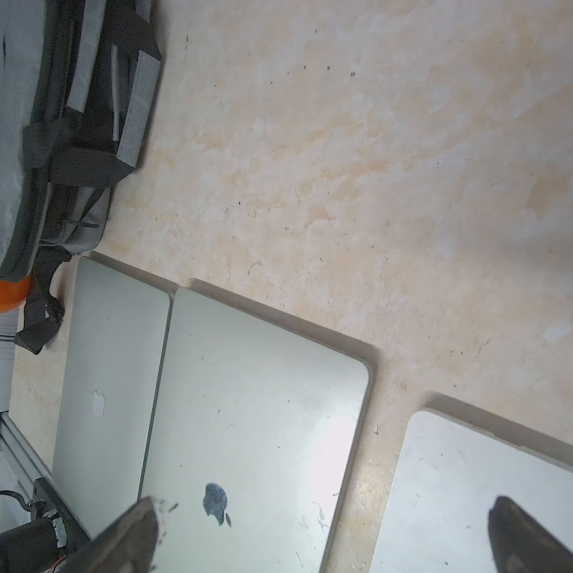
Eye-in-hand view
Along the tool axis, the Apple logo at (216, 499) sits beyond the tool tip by 122 millimetres.
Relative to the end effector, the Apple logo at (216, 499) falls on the left.
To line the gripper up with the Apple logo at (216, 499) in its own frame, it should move 93 millimetres left and 172 millimetres down.
